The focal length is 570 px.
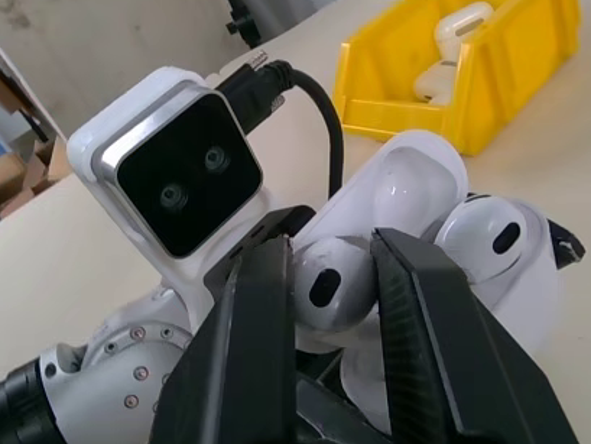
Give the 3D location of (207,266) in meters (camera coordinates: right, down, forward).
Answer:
(-0.028, 0.014, 0.183)

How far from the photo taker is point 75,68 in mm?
1056

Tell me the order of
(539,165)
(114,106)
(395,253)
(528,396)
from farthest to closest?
(539,165) > (114,106) > (395,253) > (528,396)

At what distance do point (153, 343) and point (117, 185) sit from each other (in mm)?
88

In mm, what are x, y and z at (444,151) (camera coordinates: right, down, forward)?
(31, -15, 118)

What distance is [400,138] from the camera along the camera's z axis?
11.7cm

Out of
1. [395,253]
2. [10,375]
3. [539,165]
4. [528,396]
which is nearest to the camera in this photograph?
[528,396]

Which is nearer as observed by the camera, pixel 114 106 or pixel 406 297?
pixel 406 297

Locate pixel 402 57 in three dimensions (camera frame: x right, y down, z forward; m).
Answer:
(0.088, -0.136, 0.464)

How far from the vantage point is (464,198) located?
0.383ft

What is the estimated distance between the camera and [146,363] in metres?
0.22

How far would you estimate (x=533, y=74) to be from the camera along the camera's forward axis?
1.329 ft

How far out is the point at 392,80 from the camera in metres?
0.46

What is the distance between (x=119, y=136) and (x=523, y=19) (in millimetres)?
321

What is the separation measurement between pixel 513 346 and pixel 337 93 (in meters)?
0.38

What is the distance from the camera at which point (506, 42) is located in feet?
1.22

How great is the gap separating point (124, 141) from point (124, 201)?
17mm

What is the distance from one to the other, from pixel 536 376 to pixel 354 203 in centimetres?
5.5

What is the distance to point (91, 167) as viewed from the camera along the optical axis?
162mm

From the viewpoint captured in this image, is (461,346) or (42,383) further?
(42,383)

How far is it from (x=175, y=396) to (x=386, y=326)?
0.03 meters

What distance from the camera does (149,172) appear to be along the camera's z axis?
16.3cm

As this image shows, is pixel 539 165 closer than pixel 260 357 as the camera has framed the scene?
No
